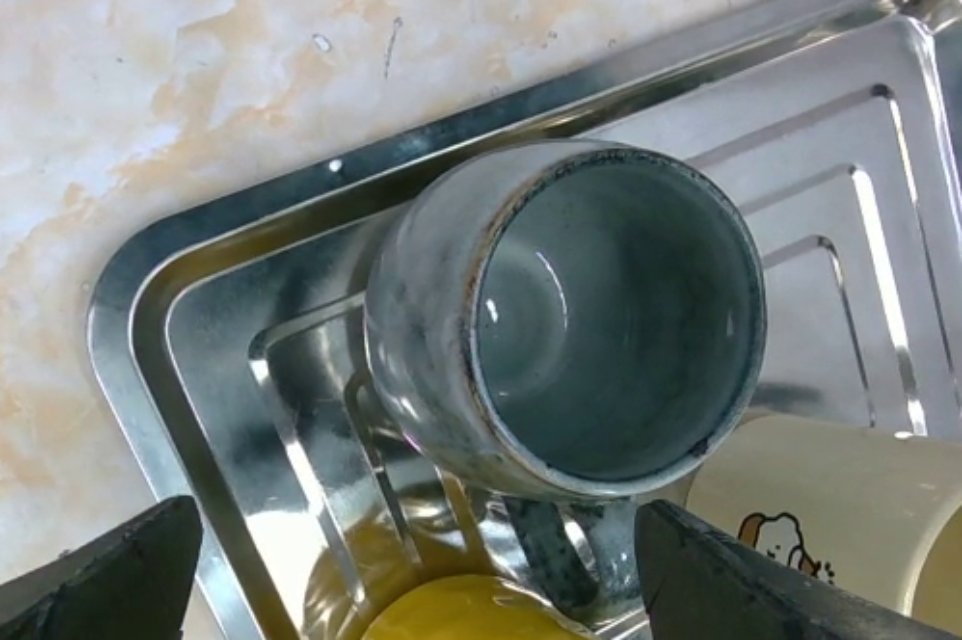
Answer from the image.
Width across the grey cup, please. 9.8 cm
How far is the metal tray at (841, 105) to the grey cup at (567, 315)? 14.3 cm
